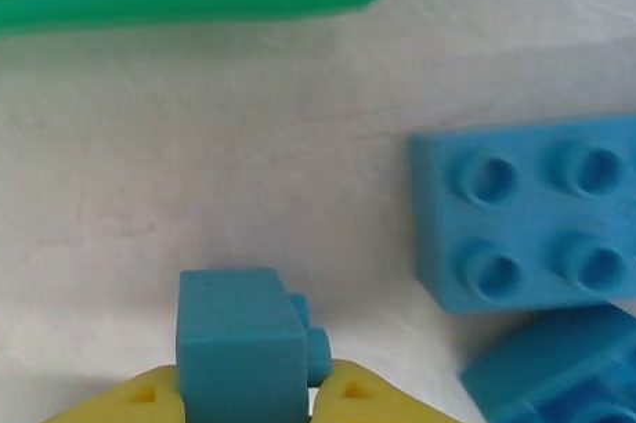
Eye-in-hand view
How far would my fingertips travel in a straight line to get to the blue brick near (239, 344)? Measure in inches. 0.7 in
